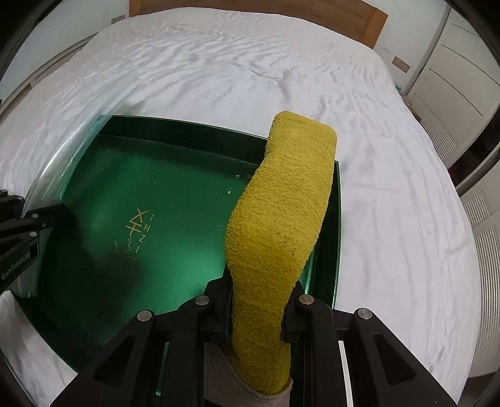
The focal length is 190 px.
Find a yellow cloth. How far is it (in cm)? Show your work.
Position in the image: (277, 218)
Edge pixels: (225, 241), (306, 259)
Span in pixels = sqrt((306 - 225)^2 + (259 - 241)^2) = 83 px
Physical span: about 3.3 cm
Depth = focal length * physical span / span in pixels = 190 * 3.3 / 83 = 7.6 cm
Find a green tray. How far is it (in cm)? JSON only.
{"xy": [153, 191], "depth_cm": 16.0}
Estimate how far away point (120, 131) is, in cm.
17.9
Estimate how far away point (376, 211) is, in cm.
18.0
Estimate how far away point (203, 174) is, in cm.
17.5
